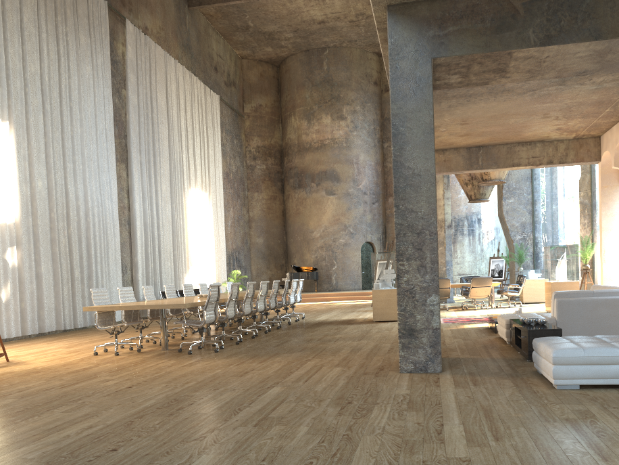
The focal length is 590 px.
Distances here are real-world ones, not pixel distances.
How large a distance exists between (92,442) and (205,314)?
188 inches

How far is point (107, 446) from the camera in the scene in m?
3.81

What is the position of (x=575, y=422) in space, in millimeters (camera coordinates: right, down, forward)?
(1821, 1289, 3922)

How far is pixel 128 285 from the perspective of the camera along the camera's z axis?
17.0 meters

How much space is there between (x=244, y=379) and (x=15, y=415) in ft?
7.30

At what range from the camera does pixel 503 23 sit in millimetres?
6250

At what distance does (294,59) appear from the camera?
2920cm

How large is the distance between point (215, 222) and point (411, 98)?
1826cm

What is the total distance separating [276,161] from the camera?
3007 cm

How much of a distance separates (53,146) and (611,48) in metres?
11.8

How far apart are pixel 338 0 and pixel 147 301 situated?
1750 centimetres

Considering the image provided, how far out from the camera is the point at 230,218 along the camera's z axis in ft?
86.3

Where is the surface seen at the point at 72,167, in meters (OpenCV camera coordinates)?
(-5.71, -1.54, 14.67)

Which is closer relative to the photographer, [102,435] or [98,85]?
[102,435]

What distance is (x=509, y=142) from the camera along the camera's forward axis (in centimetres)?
1343

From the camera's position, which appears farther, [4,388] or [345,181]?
[345,181]

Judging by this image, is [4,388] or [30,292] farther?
[30,292]

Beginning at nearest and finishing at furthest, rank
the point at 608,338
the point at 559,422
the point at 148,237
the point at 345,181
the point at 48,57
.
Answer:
1. the point at 559,422
2. the point at 608,338
3. the point at 48,57
4. the point at 148,237
5. the point at 345,181

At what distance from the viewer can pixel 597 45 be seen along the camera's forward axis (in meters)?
6.19

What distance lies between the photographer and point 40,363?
325 inches

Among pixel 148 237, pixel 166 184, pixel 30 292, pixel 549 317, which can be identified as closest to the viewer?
pixel 549 317

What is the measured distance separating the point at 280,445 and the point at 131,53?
54.5ft

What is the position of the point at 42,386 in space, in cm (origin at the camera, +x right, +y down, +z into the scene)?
(-291, 166, 634)
